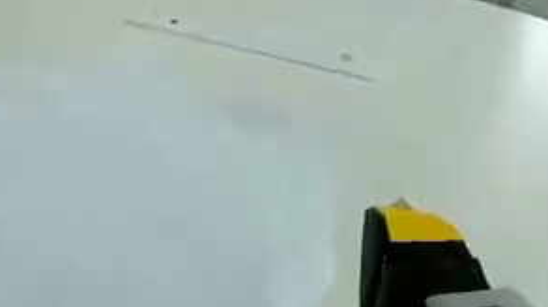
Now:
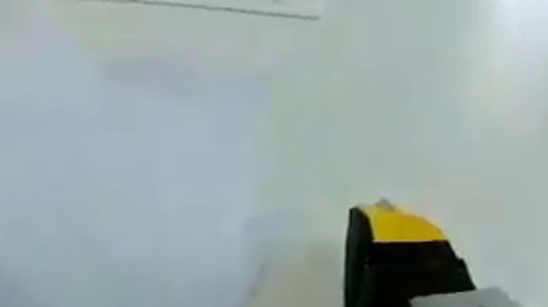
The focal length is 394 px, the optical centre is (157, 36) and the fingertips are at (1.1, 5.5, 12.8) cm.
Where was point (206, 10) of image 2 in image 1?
[272, 58]
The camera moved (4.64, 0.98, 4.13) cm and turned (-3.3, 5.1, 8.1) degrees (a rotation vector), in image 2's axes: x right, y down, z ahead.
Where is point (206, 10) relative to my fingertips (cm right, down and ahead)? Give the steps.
Same point in image 1: (272, 58)
Lens distortion: too large to triangulate
Depth ≈ 33.2 cm
Right of the camera = (x - centre x) * depth / focal length = (206 - 157) * 33.2 / 394 = 4.1 cm
Down from the camera = (y - centre y) * depth / focal length = (10 - 36) * 33.2 / 394 = -2.2 cm
Offset = (right, down, depth) - fingertips = (4.1, -2.2, 33.2) - (1.1, 5.5, 12.8) = (3.0, -7.7, 20.4) cm
Is that point where the fingertips would close? no
